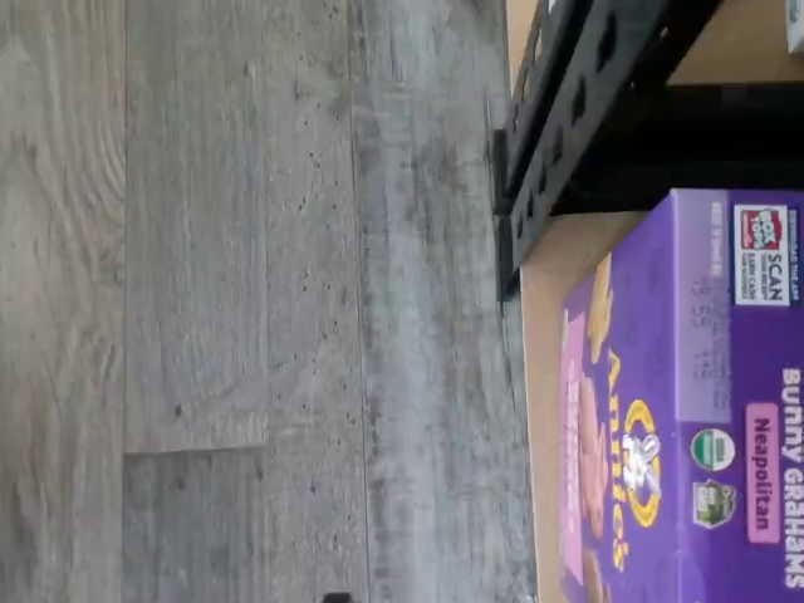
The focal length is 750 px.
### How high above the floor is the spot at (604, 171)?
It's 12.9 centimeters up.

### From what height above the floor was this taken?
The camera is at 45.4 centimeters.

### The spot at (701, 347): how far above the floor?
Its height is 27.3 centimeters.

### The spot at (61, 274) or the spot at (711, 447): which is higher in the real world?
The spot at (711, 447) is higher.

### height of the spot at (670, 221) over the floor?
It's 26.9 centimeters up.

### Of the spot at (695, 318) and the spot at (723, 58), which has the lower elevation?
It's the spot at (723, 58).

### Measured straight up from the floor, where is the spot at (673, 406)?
Its height is 26.9 centimeters.

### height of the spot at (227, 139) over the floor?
It's 0.0 centimeters up.

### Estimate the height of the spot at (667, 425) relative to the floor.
Its height is 26.5 centimeters.

